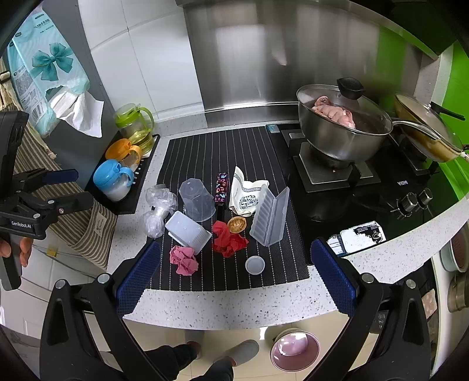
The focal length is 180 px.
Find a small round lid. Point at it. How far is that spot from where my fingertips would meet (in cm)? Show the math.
Where the fingertips would meet: pixel (235, 239), depth ≈ 12.9 cm
Small round lid: pixel (255, 265), depth ≈ 28.4 cm
Ahead = object depth - fingertip depth = 28.4 - 12.9 = 15.5 cm
Right of the fingertips ≈ 3.5 cm
Down from the fingertips ≈ 9.1 cm
Distance = sqrt(ahead^2 + right^2 + down^2) = sqrt(15.5^2 + 3.5^2 + 9.1^2) = 18.3 cm
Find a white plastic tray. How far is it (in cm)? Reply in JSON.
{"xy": [188, 231], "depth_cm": 30.0}
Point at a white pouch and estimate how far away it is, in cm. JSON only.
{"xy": [245, 193], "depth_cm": 36.9}
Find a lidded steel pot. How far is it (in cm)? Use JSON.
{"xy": [343, 129], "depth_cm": 25.0}
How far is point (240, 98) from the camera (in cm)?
49.1
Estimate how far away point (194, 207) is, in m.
0.321
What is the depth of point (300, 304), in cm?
23.7
